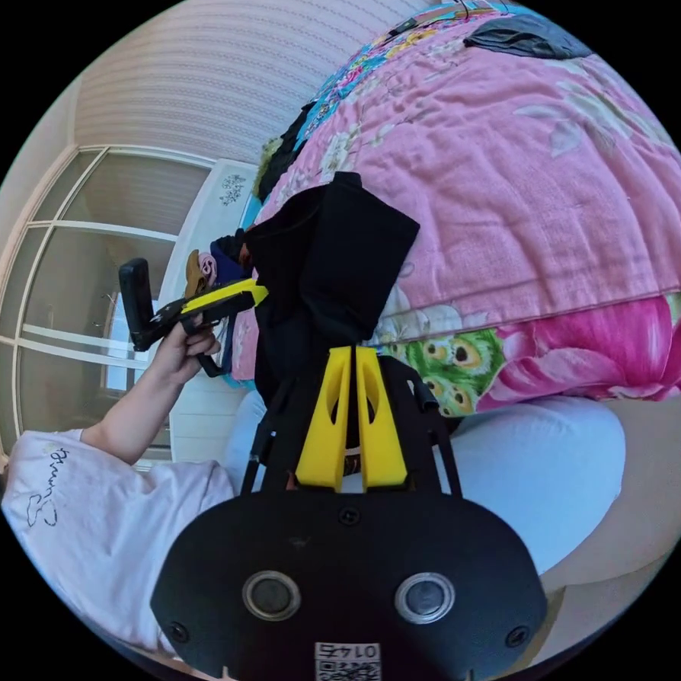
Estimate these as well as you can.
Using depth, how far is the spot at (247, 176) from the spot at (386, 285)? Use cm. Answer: 239.0
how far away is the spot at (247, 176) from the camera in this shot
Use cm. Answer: 167.9
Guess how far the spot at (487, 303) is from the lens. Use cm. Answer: 14.4
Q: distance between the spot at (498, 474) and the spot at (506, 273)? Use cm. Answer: 15.6
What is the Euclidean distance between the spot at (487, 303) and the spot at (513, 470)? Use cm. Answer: 13.5
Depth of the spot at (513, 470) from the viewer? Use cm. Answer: 11.2
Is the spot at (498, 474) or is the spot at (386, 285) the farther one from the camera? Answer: spot at (386, 285)
